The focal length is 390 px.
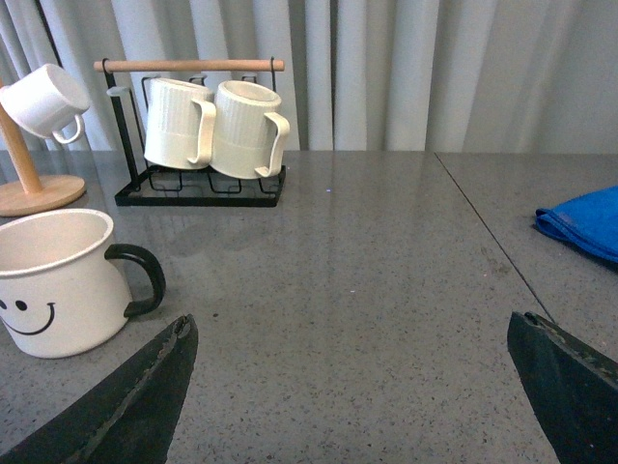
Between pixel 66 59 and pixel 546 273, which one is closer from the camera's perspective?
pixel 546 273

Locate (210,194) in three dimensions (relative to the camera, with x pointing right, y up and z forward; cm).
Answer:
(-14.1, 6.0, 54.5)

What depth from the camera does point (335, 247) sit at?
0.423 m

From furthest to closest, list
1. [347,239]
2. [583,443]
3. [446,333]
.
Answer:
[347,239] > [446,333] > [583,443]

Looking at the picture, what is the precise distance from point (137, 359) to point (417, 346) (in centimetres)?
25.5

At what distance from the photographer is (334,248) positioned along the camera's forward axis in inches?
16.60

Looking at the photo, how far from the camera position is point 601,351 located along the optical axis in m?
0.292

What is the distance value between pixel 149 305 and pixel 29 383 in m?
0.093

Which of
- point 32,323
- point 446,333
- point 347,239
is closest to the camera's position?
point 32,323

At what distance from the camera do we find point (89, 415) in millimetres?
65

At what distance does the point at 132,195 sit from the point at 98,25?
1.135 ft

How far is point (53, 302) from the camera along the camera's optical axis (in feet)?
0.841

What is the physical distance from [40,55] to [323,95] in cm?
49.7

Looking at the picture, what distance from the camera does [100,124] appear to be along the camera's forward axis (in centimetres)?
72.4

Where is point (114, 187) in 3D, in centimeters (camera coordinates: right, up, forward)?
(-29.7, 7.6, 58.2)

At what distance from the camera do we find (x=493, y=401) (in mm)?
254

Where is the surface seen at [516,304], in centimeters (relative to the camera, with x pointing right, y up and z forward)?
(18.3, -6.0, 33.9)

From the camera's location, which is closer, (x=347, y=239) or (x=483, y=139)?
(x=347, y=239)

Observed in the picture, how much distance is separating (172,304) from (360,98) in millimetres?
511

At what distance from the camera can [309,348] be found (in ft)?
0.970

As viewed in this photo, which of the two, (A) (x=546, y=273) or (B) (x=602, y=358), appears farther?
(A) (x=546, y=273)

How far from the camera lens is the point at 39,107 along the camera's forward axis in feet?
1.517

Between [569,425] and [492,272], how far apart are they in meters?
0.329
